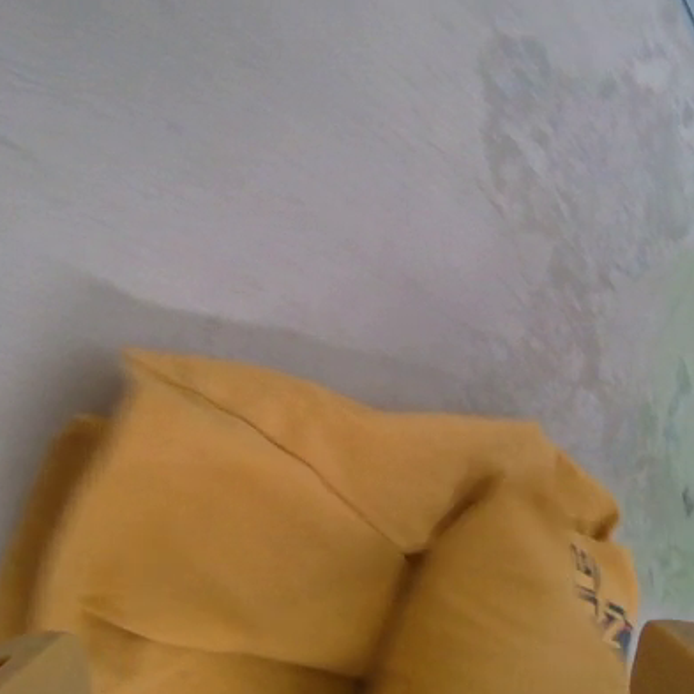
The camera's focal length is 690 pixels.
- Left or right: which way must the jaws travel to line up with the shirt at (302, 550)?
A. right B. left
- B
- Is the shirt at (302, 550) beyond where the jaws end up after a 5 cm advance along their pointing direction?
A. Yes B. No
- A
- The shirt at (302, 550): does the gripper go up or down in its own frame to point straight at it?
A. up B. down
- B
